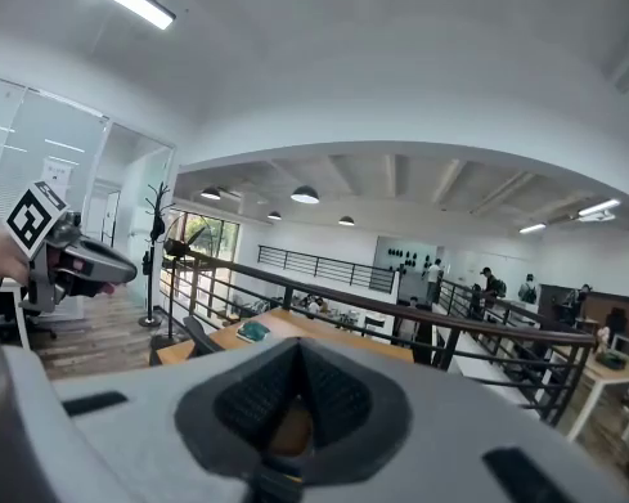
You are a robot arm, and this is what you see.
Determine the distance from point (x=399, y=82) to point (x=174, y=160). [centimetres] 291 centimeters
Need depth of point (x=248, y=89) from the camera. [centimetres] 195 centimeters
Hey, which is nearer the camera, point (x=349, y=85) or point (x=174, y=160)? Point (x=349, y=85)
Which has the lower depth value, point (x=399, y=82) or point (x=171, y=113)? Point (x=399, y=82)
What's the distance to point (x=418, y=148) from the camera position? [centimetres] 127 centimeters
